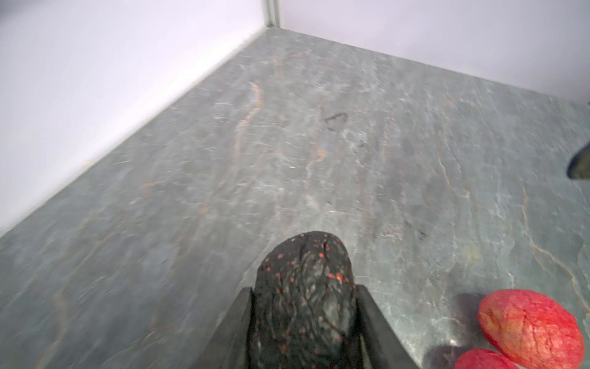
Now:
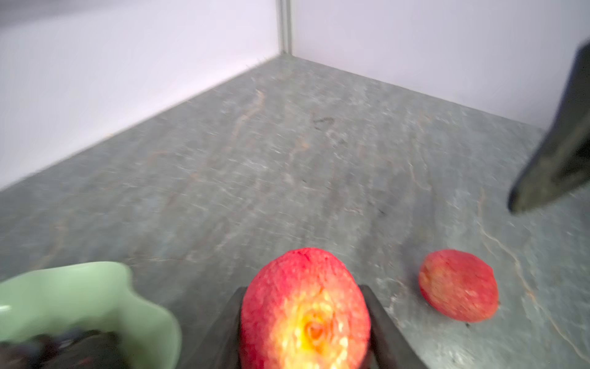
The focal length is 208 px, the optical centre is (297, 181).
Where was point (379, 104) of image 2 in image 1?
[394, 87]
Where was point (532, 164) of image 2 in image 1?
moved
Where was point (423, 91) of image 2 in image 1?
[440, 64]
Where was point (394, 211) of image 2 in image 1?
[434, 229]
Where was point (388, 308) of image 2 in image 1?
[449, 354]
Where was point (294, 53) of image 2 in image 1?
[283, 25]
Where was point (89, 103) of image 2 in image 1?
[52, 132]
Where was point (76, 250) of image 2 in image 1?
[86, 331]
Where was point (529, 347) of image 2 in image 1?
out of view
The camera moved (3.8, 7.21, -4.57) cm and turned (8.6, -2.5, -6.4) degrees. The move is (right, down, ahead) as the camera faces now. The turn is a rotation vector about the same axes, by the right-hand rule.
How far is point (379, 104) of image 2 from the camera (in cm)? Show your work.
In image 1: (394, 87)
Lens distortion: small, but non-square pixels can throw off triangulation
Estimated depth ≈ 44.5 cm
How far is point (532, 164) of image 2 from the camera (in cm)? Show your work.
In image 1: it moved, so can't triangulate
Estimated depth ≈ 8.6 cm
